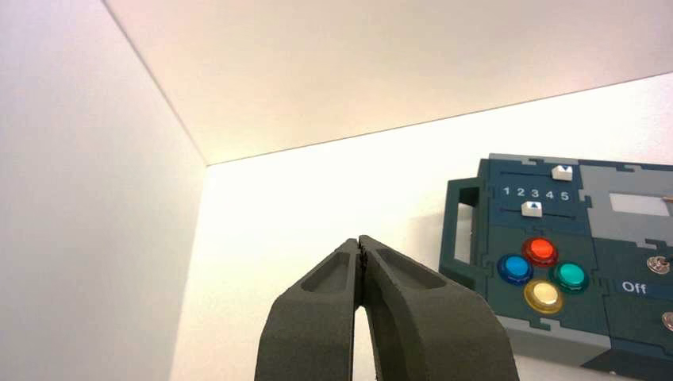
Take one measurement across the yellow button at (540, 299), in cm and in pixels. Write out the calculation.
Actual span ~ 2.9 cm
Opposite edges: (532, 308), (554, 286)
Span in pixels = sqrt((554 - 532)**2 + (308 - 286)**2) = 31 px
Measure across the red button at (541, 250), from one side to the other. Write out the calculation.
Actual span ~ 2.8 cm
Opposite edges: (532, 262), (549, 241)
Span in pixels = sqrt((549 - 532)**2 + (262 - 241)**2) = 27 px
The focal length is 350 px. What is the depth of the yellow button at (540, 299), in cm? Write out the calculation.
Depth = focal length * actual span / span in pixels = 350 * 2.9 / 31 = 32.7 cm
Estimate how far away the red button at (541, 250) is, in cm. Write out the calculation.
Depth = focal length * actual span / span in pixels = 350 * 2.8 / 27 = 36.3 cm
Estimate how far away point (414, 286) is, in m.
0.091
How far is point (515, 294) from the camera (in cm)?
32.7
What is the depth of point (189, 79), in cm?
51.0
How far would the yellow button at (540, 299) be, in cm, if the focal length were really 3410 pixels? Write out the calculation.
Depth = focal length * actual span / span in pixels = 3410 * 2.9 / 31 = 319.0 cm
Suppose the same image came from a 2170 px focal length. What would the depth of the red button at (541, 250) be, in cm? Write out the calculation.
Depth = focal length * actual span / span in pixels = 2170 * 2.8 / 27 = 225.0 cm
